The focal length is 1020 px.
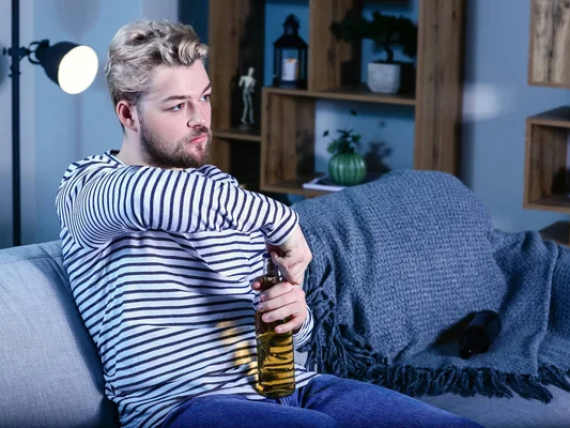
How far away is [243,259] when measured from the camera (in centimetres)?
170

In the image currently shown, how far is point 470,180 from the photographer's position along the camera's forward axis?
143 inches

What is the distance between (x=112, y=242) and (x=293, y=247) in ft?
0.93

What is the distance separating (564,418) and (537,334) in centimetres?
32

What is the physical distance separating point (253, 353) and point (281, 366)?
59 mm

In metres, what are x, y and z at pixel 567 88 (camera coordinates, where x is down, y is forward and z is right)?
(-0.37, 3.04, 0.84)

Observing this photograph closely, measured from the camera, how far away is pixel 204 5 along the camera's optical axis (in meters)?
3.94

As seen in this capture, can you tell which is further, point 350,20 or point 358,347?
point 350,20

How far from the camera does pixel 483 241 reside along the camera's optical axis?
94.9 inches

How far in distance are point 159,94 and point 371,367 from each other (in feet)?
2.64

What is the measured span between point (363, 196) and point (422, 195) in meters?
0.16

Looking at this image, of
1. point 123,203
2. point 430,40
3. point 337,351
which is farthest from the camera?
point 430,40

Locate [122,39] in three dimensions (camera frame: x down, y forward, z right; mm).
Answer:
(-279, 1628, -259)

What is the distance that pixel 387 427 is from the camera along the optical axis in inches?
62.8

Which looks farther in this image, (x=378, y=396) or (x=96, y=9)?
(x=96, y=9)

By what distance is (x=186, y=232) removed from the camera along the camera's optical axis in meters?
1.51

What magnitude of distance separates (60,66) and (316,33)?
901 millimetres

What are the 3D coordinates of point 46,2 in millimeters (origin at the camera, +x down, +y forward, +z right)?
(-779, 3761, -879)

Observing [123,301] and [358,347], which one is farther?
[358,347]

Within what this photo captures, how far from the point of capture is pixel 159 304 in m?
1.57

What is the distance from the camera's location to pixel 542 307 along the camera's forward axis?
2331 millimetres

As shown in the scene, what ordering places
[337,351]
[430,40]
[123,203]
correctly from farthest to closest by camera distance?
[430,40]
[337,351]
[123,203]

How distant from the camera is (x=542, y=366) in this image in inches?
83.9
